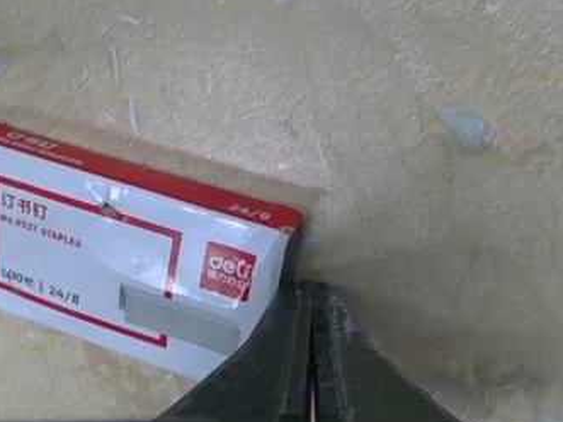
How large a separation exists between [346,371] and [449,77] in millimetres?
58

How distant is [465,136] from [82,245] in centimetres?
7.7

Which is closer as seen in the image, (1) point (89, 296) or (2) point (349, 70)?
(2) point (349, 70)

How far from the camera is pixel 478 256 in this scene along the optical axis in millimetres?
138

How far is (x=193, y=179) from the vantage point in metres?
0.149

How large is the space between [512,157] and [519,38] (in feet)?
0.069

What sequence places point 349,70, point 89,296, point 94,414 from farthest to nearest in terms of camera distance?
1. point 94,414
2. point 89,296
3. point 349,70

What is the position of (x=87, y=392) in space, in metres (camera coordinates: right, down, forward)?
(-0.046, 0.044, 0.180)

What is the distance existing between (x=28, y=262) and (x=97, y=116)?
34 mm

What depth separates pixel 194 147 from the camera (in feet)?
0.483

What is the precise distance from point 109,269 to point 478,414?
0.081 metres

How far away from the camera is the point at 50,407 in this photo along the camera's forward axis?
0.186 meters

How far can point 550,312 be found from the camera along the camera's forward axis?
138 mm

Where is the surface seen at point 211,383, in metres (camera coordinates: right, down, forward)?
(-0.009, 0.022, 0.093)

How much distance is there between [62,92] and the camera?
0.497 feet

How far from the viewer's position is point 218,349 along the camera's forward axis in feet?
0.484

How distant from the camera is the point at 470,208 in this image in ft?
0.443

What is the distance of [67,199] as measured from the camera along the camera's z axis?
5.77 inches

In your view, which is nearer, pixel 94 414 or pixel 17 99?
pixel 17 99

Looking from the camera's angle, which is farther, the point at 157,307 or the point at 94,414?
the point at 94,414

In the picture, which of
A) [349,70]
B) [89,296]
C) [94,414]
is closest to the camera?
[349,70]

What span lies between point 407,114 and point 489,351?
50 mm

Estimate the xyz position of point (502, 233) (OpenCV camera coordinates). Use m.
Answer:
(0.041, 0.004, 0.135)
